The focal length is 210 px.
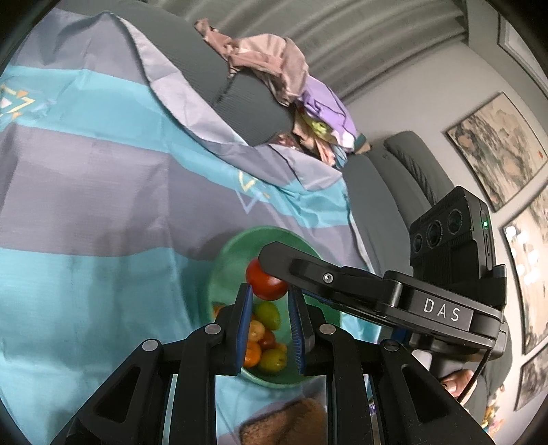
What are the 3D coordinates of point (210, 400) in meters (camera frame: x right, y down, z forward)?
(-0.018, 0.048, 0.046)

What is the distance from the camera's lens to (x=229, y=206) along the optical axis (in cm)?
39.9

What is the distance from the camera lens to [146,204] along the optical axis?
0.775 ft

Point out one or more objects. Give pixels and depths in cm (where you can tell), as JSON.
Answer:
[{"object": "grey sofa", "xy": [212, 79], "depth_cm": 41.8}, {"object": "bowl", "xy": [236, 253]}, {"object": "striped cloth", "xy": [103, 205], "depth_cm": 19.9}]

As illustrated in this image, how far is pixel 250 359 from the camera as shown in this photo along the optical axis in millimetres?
219

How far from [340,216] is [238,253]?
1.729 feet

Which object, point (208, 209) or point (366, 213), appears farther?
point (366, 213)

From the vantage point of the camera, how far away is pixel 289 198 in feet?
2.152

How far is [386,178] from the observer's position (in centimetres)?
86.3

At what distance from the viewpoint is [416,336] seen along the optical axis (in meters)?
0.112

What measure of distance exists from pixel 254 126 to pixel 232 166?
7.98 inches

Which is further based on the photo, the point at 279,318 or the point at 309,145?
the point at 309,145

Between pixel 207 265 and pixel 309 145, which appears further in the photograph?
pixel 309 145

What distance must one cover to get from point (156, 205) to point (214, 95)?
1.303 feet

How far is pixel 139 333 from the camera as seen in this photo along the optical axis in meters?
0.162

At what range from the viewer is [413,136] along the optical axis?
0.892 m

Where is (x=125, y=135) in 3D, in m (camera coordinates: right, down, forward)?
(-0.254, -0.171, 0.269)

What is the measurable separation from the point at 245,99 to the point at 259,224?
36.6 centimetres
